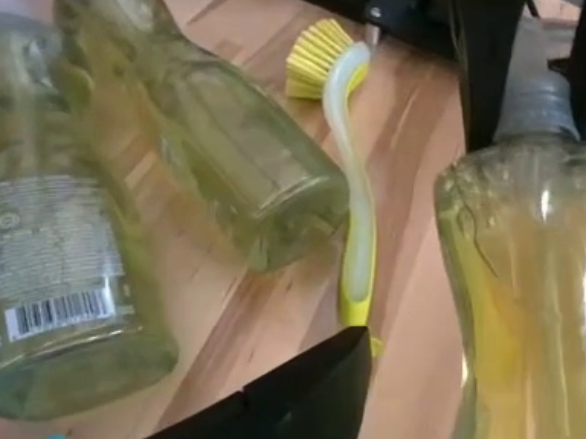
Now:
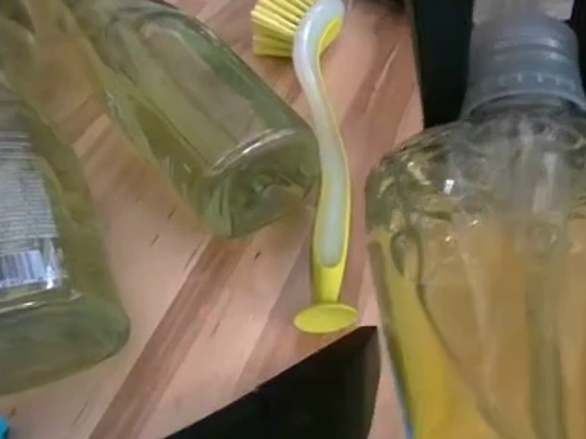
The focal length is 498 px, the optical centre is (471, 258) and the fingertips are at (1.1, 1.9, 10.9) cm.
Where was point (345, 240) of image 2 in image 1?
[372, 273]
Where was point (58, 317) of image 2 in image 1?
[118, 348]
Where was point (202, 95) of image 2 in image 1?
[247, 143]
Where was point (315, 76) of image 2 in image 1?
[343, 120]
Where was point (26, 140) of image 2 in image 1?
[97, 186]
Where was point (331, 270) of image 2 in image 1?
[359, 304]
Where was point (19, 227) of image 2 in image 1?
[90, 267]
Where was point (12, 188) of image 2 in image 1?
[85, 230]
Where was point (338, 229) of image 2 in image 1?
[365, 263]
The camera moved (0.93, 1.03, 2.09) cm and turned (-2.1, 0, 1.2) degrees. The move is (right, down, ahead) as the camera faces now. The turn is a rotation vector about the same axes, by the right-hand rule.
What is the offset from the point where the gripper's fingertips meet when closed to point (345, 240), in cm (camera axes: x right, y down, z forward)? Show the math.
Same point in image 1: (372, 273)
Lens distortion: small
Without the rotation = (372, 273) rotated by (2.1, 0, -1.2) degrees = (372, 257)
Shift in x = 372 - 345 = 27 px
Pixels from centre = 372 - 471 = -99 px
Depth = (focal length * move right - pixels from centre * move ahead) / shift = (498 * 0.93 - (-99) * 2.09) / 27 = (463.14 - (-206.91)) / 27 = 670.05 / 27 = 24.8 cm
Right of the camera = (x - centre x) * depth / focal length = (345 - 471) * 24.8 / 498 = -6.3 cm
Down from the camera = (y - centre y) * depth / focal length = (240 - 258) * 24.8 / 498 = -0.9 cm
From the fingertips = (right, down, depth) - fingertips = (-6.3, -0.9, 24.8) - (1.1, 1.9, 10.9) = (-7.4, -2.8, 13.9) cm
Is that point where the fingertips would close? no
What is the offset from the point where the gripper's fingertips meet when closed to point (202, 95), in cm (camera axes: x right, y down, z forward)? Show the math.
Same point in image 1: (247, 143)
Lens distortion: small
Without the rotation = (247, 143) rotated by (2.1, 0, -1.2) degrees = (242, 128)
Shift in x = 242 - 202 = 40 px
Pixels from centre = 242 - 471 = -229 px
Depth = (focal length * move right - pixels from centre * move ahead) / shift = (498 * 0.93 - (-229) * 2.09) / 40 = (463.14 - (-478.61)) / 40 = 941.75 / 40 = 23.5 cm
Right of the camera ~ -12.8 cm
Down from the camera ~ -7.8 cm
From the fingertips = (right, down, depth) - fingertips = (-12.8, -7.8, 23.5) - (1.1, 1.9, 10.9) = (-13.9, -9.7, 12.6) cm
Is that point where the fingertips would close? no
